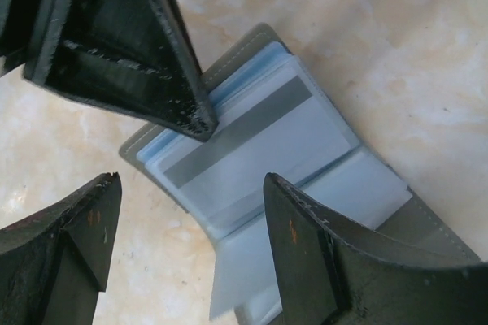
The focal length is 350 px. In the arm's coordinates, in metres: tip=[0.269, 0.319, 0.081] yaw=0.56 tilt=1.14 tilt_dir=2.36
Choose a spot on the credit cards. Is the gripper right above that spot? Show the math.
Credit cards: at (236, 140)
Going straight down, the gripper lands at: (227, 187)
Offset right in the image ~ 0.009 m
Offset up in the image ~ 0.022 m
Image right, in the arm's axes = (cos(yaw), sin(yaw)) = (cos(0.56), sin(0.56)) = (0.847, 0.531)
Image up, in the arm's axes = (-sin(yaw), cos(yaw)) = (-0.531, 0.847)
Move = offset right * image right + offset up * image up = 0.009 * (0.847, 0.531) + 0.022 * (-0.531, 0.847) = (-0.004, 0.023) m
Goal = tip + move = (0.269, 0.319) + (-0.004, 0.023) = (0.265, 0.342) m
Distance to move = sqrt((-0.004)**2 + 0.023**2) = 0.023 m
Lined up (within 0.02 m)? 0.023 >= 0.02, so no
